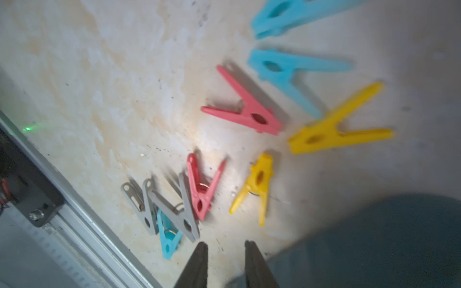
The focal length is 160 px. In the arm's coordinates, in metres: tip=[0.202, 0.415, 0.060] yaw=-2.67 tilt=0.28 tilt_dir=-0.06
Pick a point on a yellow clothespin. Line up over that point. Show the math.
Yellow clothespin: pixel (319, 136)
Going straight down, the gripper lands at: (240, 199)
Error right in the image ≈ 0.049 m
Error up in the image ≈ 0.054 m
Image right, in the arm's axes = (cos(yaw), sin(yaw)) = (cos(-2.67), sin(-2.67)) = (-0.891, -0.454)
Image up, in the arm's axes = (-sin(yaw), cos(yaw)) = (0.454, -0.891)
Move = error right × image right + error up × image up = 0.049 × (-0.891, -0.454) + 0.054 × (0.454, -0.891) = (-0.019, -0.070) m
New position = tip + move = (0.202, 0.415) + (-0.019, -0.070) = (0.183, 0.345) m
Length of the move = √((-0.019)² + (-0.070)²) = 0.073 m
Already lined up (within 0.02 m)? 0.073 ≥ 0.02, so no
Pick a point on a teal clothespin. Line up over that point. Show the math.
Teal clothespin: pixel (276, 66)
Going straight down, the gripper lands at: (240, 199)
Error right in the image ≈ 0.020 m
Error up in the image ≈ 0.091 m
Image right, in the arm's axes = (cos(yaw), sin(yaw)) = (cos(-2.67), sin(-2.67)) = (-0.891, -0.454)
Image up, in the arm's axes = (-sin(yaw), cos(yaw)) = (0.454, -0.891)
Move = error right × image right + error up × image up = 0.020 × (-0.891, -0.454) + 0.091 × (0.454, -0.891) = (0.023, -0.090) m
New position = tip + move = (0.202, 0.415) + (0.023, -0.090) = (0.225, 0.325) m
Length of the move = √(0.023² + (-0.090)²) = 0.093 m
Already lined up (within 0.02 m)? 0.093 ≥ 0.02, so no
